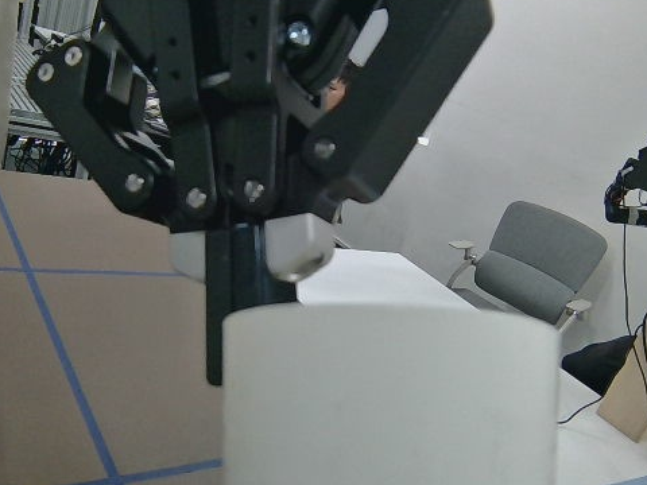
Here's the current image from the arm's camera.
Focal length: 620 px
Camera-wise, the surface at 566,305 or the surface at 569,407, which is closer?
The surface at 569,407.
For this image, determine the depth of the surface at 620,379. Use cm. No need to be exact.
119cm.
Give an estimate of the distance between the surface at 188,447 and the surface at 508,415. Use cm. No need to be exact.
55cm.
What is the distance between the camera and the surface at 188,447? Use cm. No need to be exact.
61cm.
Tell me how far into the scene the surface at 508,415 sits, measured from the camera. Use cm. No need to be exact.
11cm.
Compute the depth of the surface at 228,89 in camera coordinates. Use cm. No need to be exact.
16cm.
